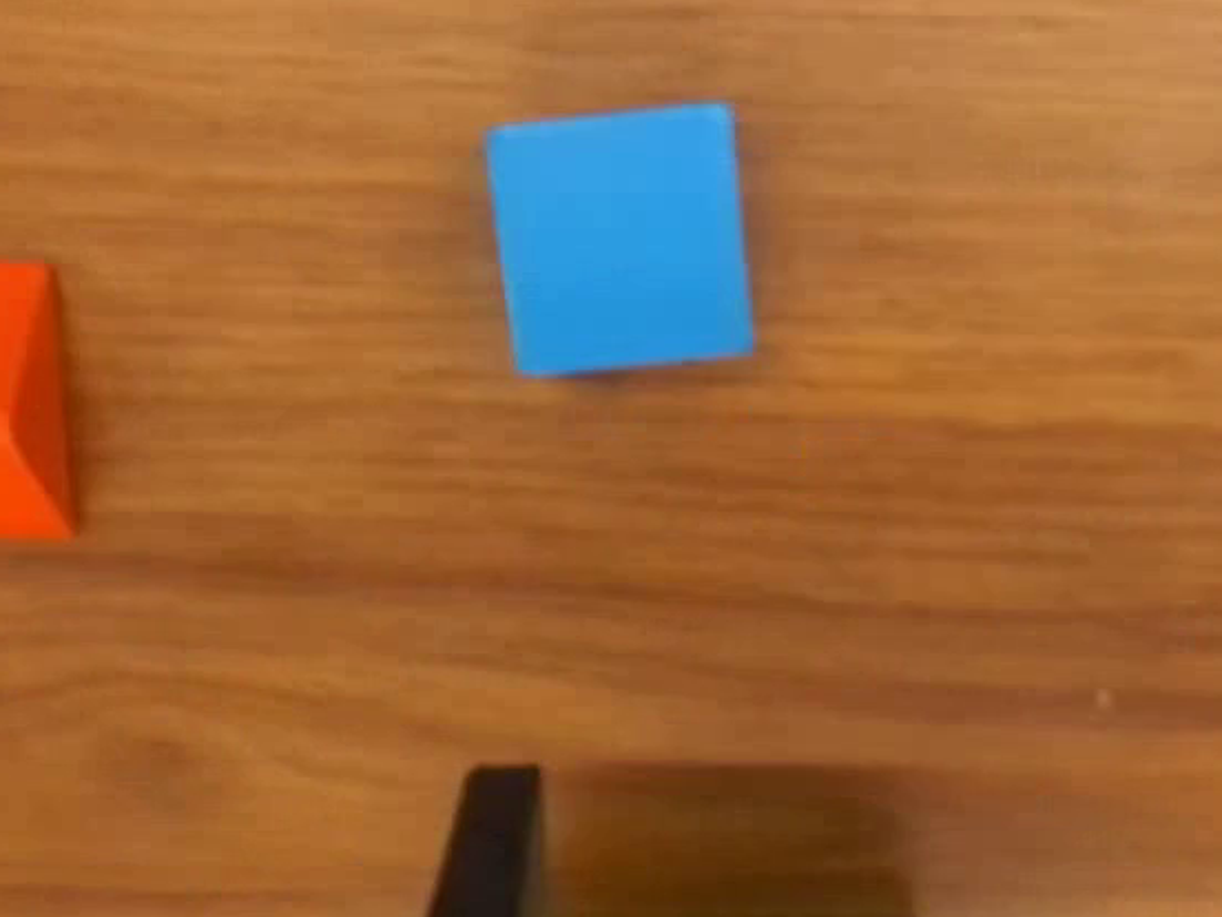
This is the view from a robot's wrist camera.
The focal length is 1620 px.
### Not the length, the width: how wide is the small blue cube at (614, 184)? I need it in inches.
Probably around 1.2 in.

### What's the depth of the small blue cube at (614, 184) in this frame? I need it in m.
I'd estimate 0.195 m.

